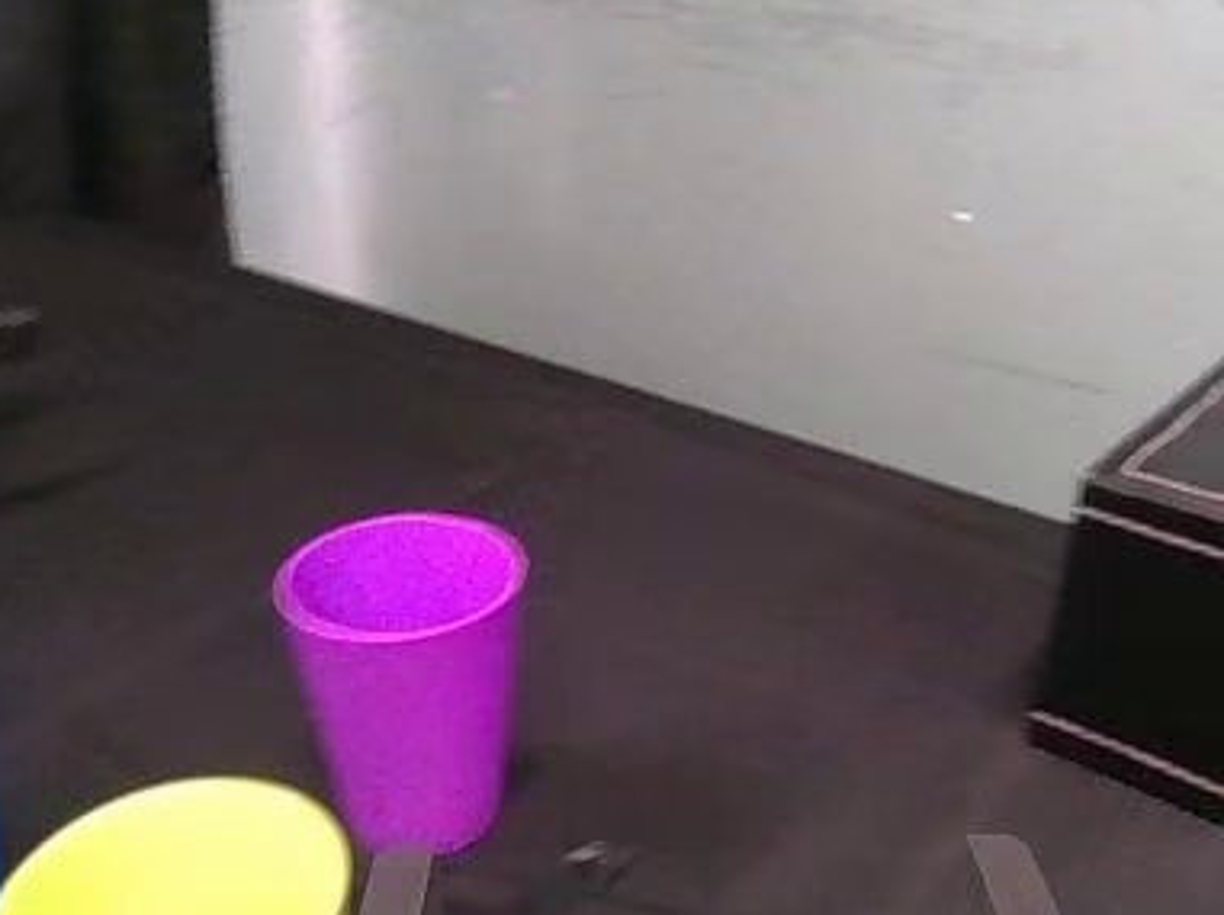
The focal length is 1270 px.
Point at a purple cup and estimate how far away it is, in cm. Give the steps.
Position in the image: (396, 605)
Edge pixels: (370, 846), (408, 514)
Size in pixels = √((408 − 370)² + (846 − 514)²) = 334 px
Real size ≈ 9.4 cm
Depth = focal length × real size / size in pixels = 1270 × 9.4 / 334 = 35.7 cm
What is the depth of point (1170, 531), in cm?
34.3
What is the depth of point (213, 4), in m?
1.03
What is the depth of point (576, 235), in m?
1.00
